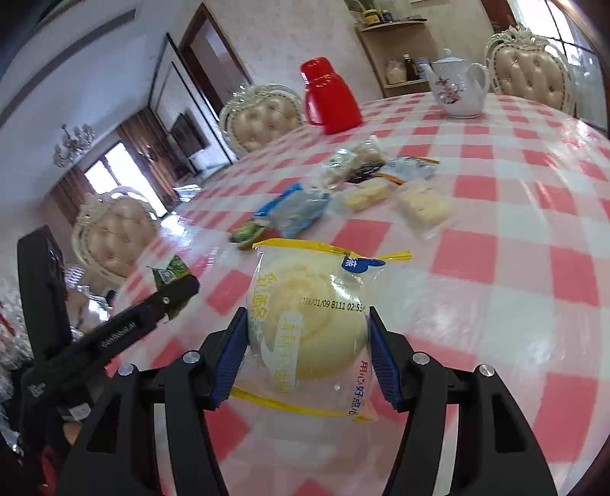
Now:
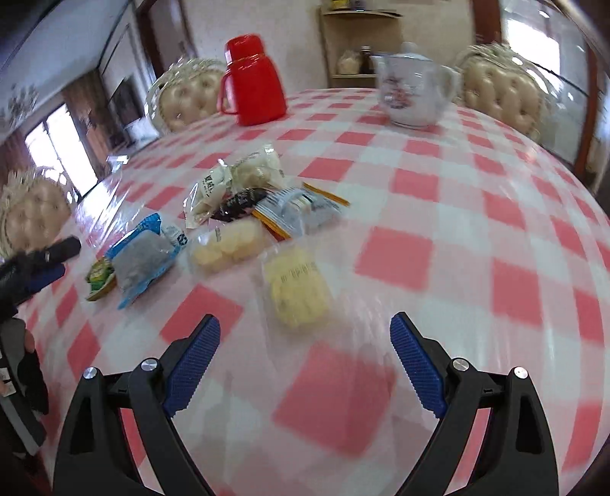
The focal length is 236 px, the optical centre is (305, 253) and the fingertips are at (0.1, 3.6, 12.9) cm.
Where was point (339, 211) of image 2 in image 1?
[434, 167]
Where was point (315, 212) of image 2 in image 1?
[421, 168]
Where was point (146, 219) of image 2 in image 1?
[291, 187]
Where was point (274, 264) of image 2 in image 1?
[410, 190]
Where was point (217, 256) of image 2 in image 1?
[362, 199]
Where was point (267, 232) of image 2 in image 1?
[392, 182]
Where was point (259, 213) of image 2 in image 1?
[382, 174]
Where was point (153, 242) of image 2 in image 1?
[305, 197]
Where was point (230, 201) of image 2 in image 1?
[358, 170]
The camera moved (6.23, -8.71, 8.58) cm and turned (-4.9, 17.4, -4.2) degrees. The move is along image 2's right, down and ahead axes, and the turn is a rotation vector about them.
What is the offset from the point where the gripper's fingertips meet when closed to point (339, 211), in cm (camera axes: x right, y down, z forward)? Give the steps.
Same point in image 1: (434, 167)
Lens distortion: too large to triangulate
Depth ~ 20.1 cm
Right of the camera ~ 3.0 cm
Down from the camera ~ -3.7 cm
Offset = (right, down, depth) - fingertips = (3.0, -3.7, 20.1) - (0.1, 3.6, 12.9) = (2.9, -7.3, 7.2) cm
Would closing now pinch that exact spot? no
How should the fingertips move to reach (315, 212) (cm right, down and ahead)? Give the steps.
Same point in image 1: (421, 168)
Lens distortion: too large to triangulate
Depth ~ 19.0 cm
Right of the camera = (x - centre x) * depth / focal length = (315 - 305) * 19.0 / 236 = 0.8 cm
Down from the camera = (y - centre y) * depth / focal length = (212 - 253) * 19.0 / 236 = -3.3 cm
Offset = (right, down, depth) - fingertips = (0.8, -3.3, 19.0) - (0.1, 3.6, 12.9) = (0.7, -6.9, 6.1) cm
Would closing now pinch that exact spot? no
